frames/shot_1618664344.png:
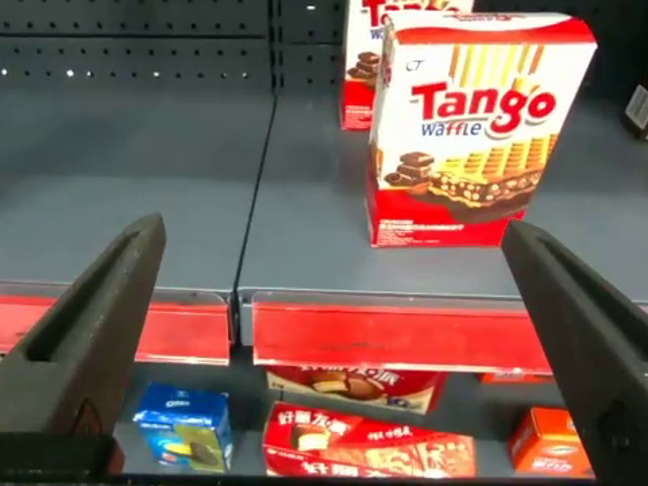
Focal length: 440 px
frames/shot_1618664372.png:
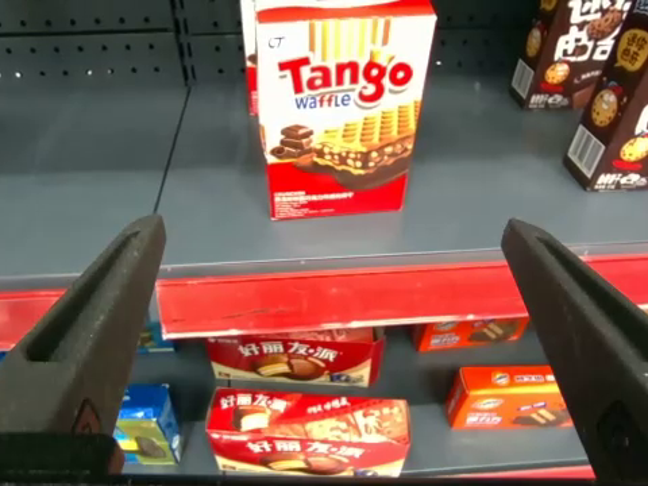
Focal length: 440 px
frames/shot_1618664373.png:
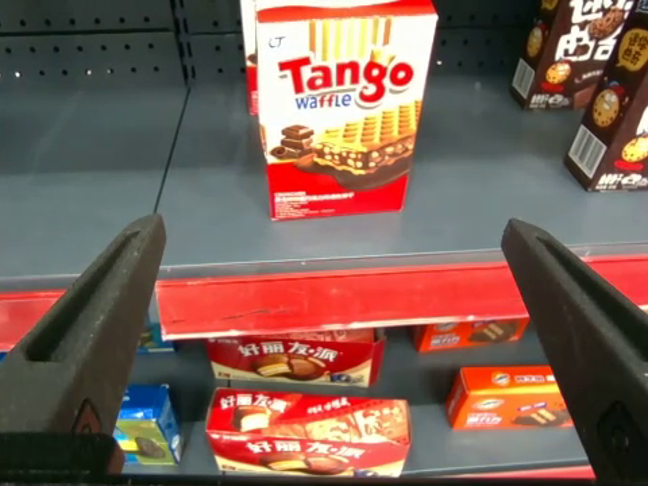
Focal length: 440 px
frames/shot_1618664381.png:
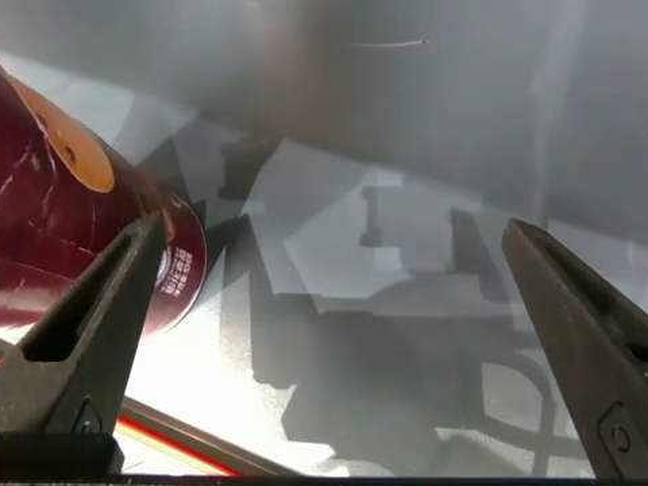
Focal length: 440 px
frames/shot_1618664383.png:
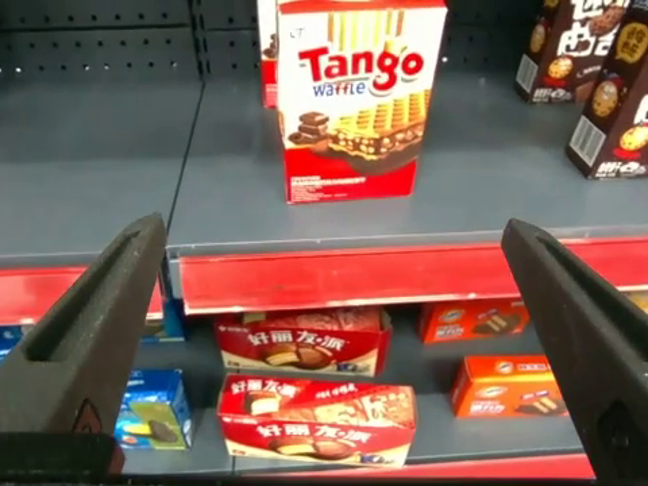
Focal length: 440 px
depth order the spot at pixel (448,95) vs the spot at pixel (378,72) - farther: the spot at pixel (448,95)
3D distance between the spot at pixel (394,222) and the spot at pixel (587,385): 23.3 cm
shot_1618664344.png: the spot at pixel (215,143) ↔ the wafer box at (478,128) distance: 23.3 cm
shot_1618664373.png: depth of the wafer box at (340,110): 26.3 cm
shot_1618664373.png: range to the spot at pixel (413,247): 29.5 cm
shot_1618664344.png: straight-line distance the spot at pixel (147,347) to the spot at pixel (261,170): 16.5 cm
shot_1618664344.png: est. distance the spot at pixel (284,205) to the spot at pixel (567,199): 21.5 cm
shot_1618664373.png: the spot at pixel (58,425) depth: 6.4 cm
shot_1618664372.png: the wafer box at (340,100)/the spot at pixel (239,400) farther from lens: the spot at pixel (239,400)
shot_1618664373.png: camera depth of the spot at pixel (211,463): 53.8 cm
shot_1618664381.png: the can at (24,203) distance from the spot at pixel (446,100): 16.2 cm
